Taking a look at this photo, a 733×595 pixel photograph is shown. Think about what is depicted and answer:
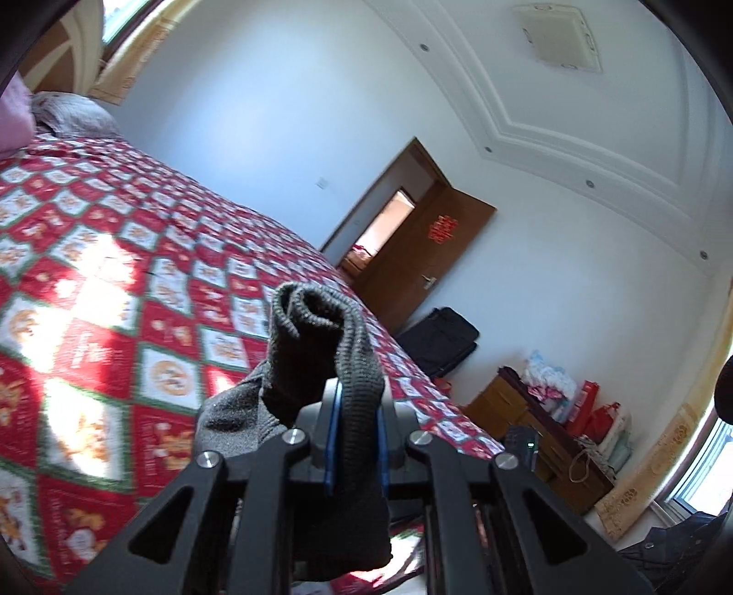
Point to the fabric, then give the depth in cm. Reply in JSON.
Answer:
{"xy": [316, 330], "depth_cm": 11.0}

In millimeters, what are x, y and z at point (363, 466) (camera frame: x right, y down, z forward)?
(2, 52, 86)

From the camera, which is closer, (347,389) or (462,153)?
(347,389)

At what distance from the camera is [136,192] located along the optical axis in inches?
21.36

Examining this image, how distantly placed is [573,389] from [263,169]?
2826mm

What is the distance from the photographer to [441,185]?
122.04 inches

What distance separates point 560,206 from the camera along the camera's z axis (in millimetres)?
2142

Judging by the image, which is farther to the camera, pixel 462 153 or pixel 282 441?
pixel 462 153

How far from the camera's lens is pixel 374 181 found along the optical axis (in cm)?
263.5

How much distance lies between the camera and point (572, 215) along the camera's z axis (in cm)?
203.6

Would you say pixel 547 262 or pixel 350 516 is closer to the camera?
pixel 350 516

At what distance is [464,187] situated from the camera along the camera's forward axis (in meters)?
2.934

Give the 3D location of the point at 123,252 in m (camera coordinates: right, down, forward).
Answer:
(-0.401, -0.104, 0.350)

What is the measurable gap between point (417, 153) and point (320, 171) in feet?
3.913

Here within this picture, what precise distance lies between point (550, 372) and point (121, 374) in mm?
1998

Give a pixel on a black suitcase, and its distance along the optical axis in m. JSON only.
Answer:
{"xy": [440, 339], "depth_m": 2.510}

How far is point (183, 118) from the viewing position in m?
1.437

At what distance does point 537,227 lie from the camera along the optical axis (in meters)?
2.268

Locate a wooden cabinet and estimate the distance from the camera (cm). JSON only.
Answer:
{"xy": [527, 412], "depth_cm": 142.9}

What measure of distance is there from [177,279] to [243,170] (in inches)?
78.69

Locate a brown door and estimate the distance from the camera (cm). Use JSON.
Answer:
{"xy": [426, 256], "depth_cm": 293.4}
